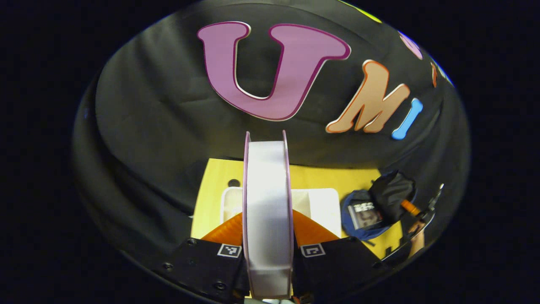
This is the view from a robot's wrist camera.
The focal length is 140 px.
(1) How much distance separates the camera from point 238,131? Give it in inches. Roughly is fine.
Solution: 16 inches
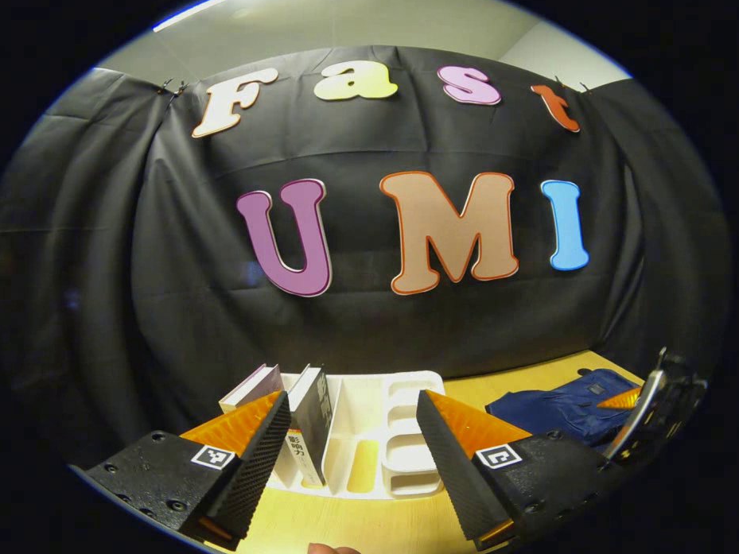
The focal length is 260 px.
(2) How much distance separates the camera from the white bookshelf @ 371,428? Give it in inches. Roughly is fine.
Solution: 18 inches
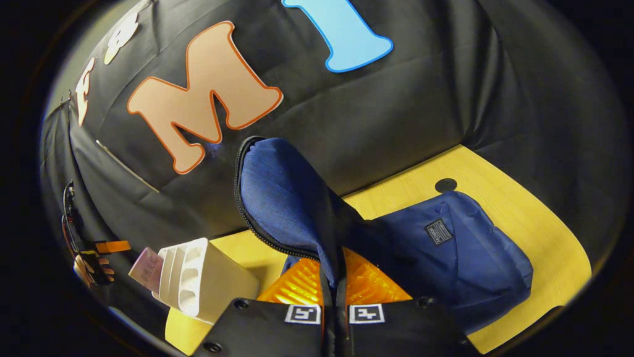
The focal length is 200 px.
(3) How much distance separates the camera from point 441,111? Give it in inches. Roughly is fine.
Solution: 15 inches
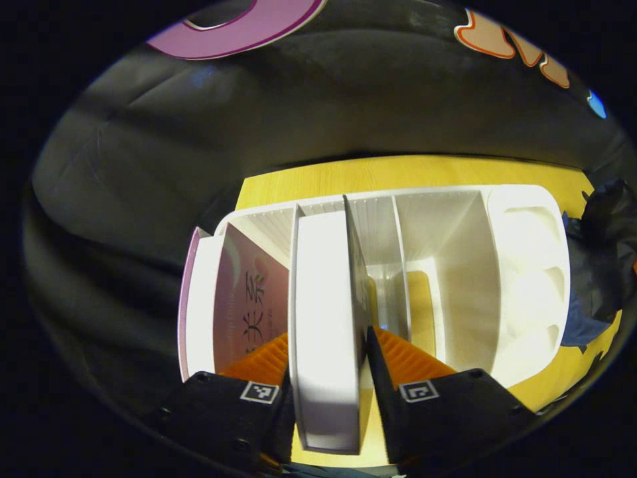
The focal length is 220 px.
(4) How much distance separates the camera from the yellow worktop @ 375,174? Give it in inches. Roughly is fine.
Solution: 15 inches
